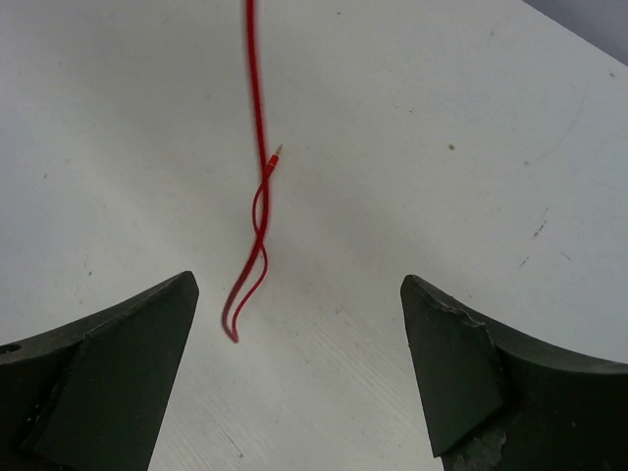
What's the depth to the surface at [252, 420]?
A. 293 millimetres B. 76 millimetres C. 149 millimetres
A
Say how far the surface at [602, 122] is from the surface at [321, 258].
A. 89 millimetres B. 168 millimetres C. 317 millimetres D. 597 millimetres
C
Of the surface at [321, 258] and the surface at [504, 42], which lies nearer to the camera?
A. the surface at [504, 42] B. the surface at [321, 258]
B
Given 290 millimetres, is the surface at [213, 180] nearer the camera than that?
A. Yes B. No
B
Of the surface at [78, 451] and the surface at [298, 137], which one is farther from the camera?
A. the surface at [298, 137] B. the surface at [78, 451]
A
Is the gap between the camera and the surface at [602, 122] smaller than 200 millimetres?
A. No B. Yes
A
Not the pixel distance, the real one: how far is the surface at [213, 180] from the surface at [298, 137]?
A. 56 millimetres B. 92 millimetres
B
